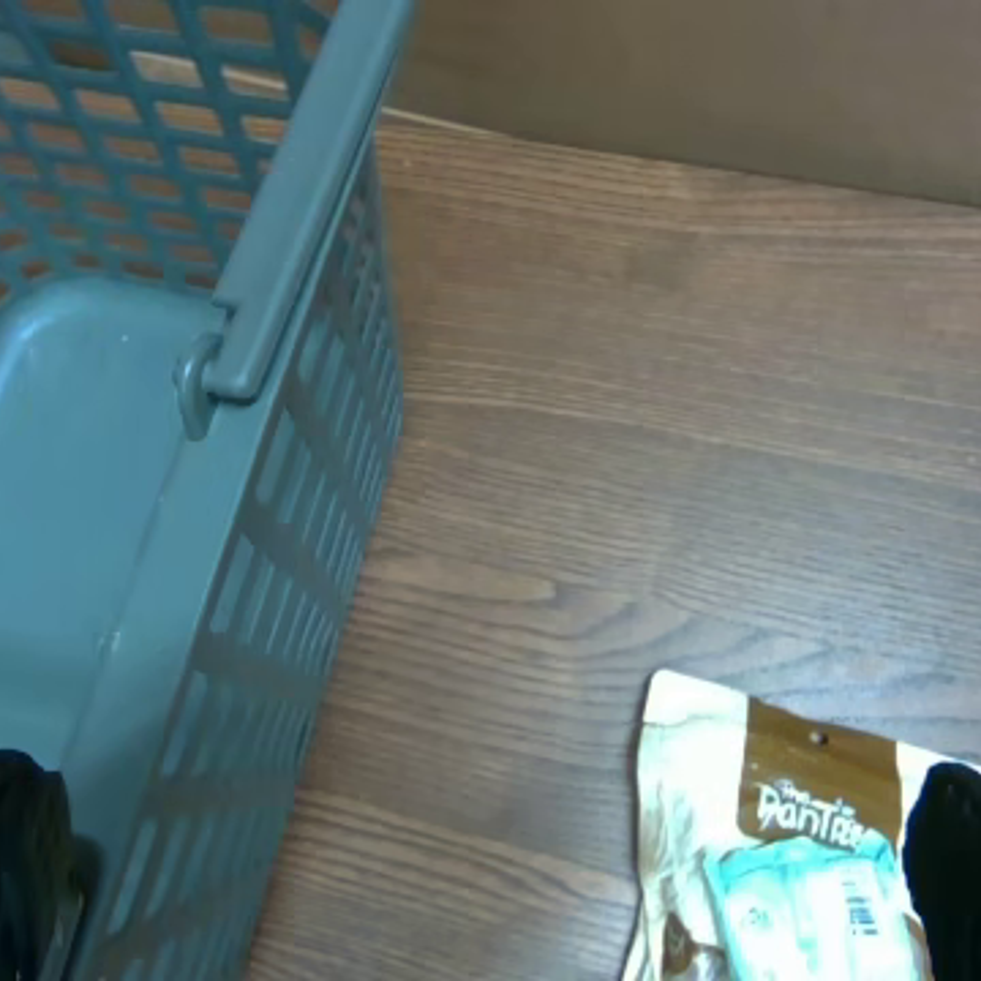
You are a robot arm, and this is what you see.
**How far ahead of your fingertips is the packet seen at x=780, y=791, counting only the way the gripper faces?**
20.7 centimeters more.

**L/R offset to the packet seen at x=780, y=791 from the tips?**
It's 12.9 centimeters to the right.

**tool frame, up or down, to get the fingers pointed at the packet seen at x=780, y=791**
It's down in the gripper's frame.

